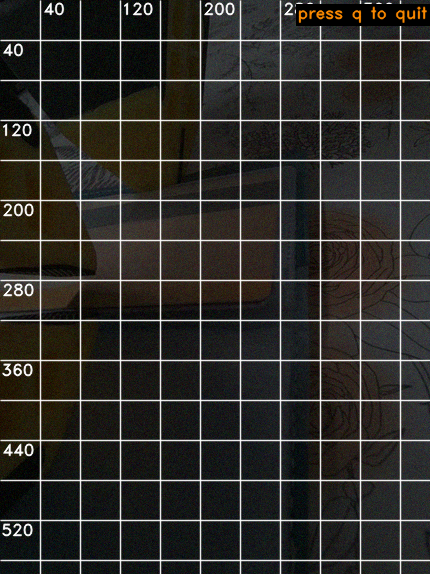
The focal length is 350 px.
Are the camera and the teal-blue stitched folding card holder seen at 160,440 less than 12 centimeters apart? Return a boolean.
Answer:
True
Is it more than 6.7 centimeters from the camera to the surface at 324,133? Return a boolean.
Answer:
True
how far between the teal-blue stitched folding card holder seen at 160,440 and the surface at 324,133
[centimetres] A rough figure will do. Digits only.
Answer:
13
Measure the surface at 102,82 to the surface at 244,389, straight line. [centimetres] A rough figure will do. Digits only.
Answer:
9
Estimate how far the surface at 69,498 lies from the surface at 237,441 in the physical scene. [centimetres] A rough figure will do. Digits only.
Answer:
3
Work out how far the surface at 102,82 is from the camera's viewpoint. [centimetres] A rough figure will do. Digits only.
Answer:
10
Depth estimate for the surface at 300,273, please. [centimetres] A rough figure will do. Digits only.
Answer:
9
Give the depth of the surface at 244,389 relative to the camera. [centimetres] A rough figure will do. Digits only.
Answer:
7
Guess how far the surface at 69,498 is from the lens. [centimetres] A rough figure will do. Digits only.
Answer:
6
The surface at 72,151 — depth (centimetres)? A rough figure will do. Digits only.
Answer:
20
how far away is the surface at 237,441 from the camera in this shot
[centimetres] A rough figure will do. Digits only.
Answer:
6
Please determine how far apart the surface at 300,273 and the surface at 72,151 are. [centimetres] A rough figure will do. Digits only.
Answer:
17
